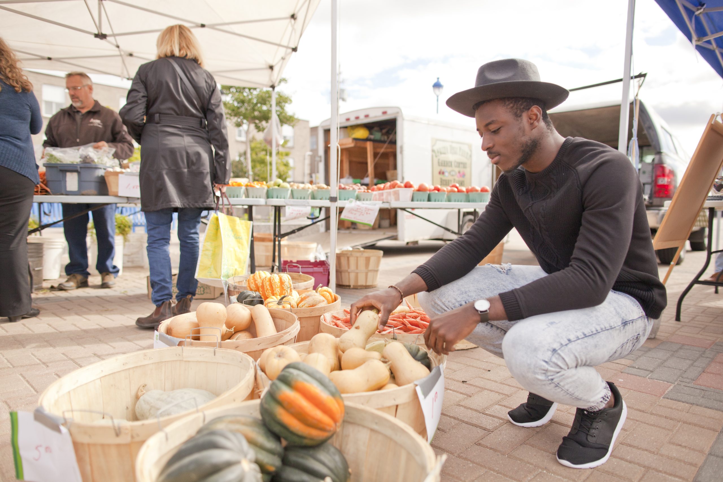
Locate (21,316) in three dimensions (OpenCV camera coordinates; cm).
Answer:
(-314, 70, 418)

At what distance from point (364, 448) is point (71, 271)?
228 inches

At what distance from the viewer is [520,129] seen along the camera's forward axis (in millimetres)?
2049

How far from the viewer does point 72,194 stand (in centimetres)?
467

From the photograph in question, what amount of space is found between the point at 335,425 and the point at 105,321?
374 centimetres

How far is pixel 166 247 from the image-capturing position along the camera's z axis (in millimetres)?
4156

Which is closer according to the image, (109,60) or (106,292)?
(106,292)

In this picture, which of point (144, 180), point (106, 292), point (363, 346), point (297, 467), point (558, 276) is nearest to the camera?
point (297, 467)

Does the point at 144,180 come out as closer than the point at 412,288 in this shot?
No

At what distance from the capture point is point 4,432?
214cm

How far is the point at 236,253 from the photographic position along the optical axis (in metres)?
4.08

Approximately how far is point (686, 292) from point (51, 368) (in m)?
5.58

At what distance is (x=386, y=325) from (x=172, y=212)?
2454 mm

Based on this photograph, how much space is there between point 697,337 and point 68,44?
29.8 feet

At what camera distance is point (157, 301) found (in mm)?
4117

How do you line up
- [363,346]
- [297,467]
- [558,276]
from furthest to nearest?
[363,346]
[558,276]
[297,467]

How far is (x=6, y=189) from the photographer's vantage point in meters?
3.64

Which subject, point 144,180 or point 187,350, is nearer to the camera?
point 187,350

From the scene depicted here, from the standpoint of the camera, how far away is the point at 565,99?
7.20ft

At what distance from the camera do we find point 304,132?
146 ft

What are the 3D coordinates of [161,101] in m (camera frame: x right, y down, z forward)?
(-1.73, -1.21, 3.94)

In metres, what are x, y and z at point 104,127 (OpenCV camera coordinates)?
(-3.16, -1.39, 5.57)

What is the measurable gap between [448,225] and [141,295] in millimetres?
6989
